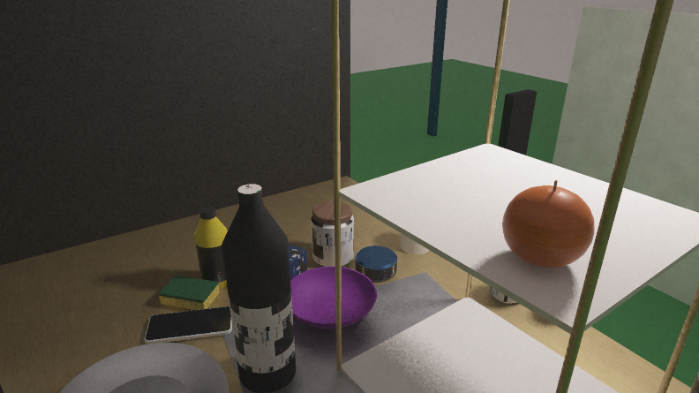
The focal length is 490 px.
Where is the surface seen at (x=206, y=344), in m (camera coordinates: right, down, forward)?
(-0.239, 0.247, 0.805)

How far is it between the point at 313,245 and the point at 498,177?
45.9 cm

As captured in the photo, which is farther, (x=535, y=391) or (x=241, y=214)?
(x=535, y=391)

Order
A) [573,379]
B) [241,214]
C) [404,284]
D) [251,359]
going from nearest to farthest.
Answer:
[241,214]
[251,359]
[573,379]
[404,284]

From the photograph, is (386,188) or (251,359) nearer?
(386,188)

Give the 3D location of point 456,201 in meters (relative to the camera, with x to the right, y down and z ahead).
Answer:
(0.129, 0.006, 0.594)

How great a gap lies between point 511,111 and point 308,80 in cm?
110.5

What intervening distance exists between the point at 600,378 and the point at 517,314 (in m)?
0.166

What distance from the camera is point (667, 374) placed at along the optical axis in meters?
0.644

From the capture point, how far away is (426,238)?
0.517 metres

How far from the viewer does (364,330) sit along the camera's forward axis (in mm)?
836

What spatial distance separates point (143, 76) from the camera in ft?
3.387

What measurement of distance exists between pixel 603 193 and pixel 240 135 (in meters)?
0.845

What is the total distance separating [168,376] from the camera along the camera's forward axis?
0.737 meters

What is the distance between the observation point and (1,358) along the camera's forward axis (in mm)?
771

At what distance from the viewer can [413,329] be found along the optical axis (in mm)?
829

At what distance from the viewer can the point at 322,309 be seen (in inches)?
34.64
